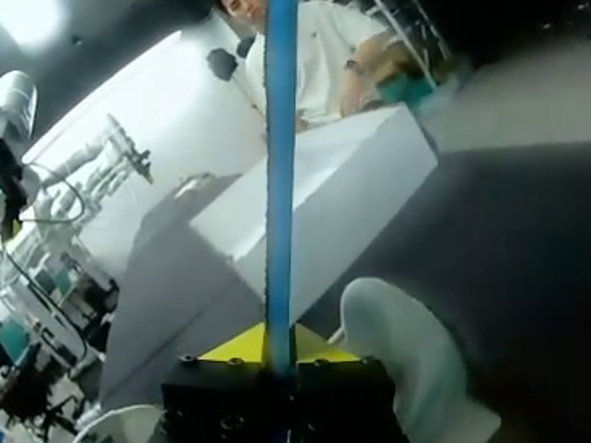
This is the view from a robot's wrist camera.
What distance separates the spot at (x=495, y=153) from the spot at (x=65, y=272)? I need it in cm. Roughly is fine. Return JSON.
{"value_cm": 377}

Next: the spot at (x=20, y=24) or the spot at (x=65, y=272), which is closer to the camera? Return JSON.
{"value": "spot at (x=20, y=24)"}

What depth does the camera see the spot at (x=225, y=381) at? I need it in cm. Roughly is fine. Return JSON.
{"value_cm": 7}

Distance of the spot at (x=69, y=84) from the lens? I need it in cm. Roughly is fine. Return JSON.
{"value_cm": 375}

Which is farther away in this picture, the spot at (x=495, y=153) or the spot at (x=167, y=143)? Return JSON.
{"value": "spot at (x=167, y=143)"}

Depth to the spot at (x=407, y=329), please. I need it in cm. Roughly is fine. Return JSON.
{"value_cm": 13}

